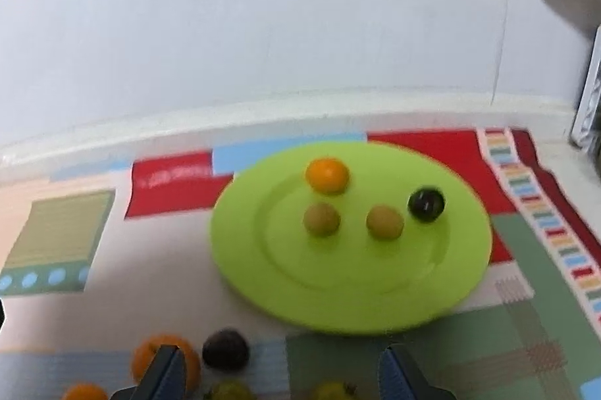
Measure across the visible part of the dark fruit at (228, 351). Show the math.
True size ≈ 3.0 cm
Edge pixels: (202, 360), (249, 344)
Size in the image = √((249 - 202)² + (360 - 344)²) = 50 px
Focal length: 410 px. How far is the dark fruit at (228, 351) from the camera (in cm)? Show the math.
Depth = focal length · true size / size in the image = 410 · 3.0 / 50 = 24.6 cm
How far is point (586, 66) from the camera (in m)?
0.358
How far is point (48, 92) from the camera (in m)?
0.354
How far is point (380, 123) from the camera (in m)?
0.395
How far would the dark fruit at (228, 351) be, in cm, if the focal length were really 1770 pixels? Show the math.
Depth = focal length · true size / size in the image = 1770 · 3.0 / 50 = 106.2 cm
